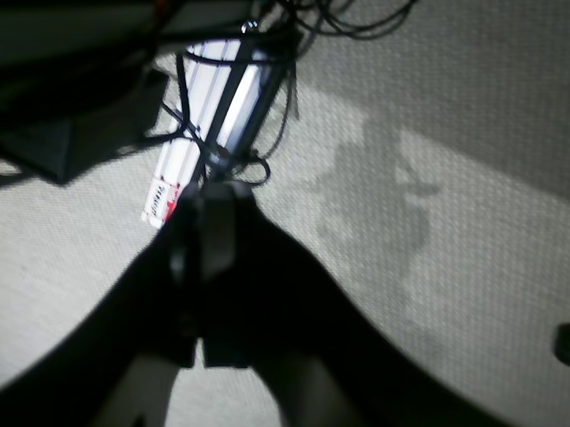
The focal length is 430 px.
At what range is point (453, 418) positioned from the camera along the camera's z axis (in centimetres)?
5.5

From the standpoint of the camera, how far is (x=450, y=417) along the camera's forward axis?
0.06m

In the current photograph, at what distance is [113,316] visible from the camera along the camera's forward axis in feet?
0.22

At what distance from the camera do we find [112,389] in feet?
0.18
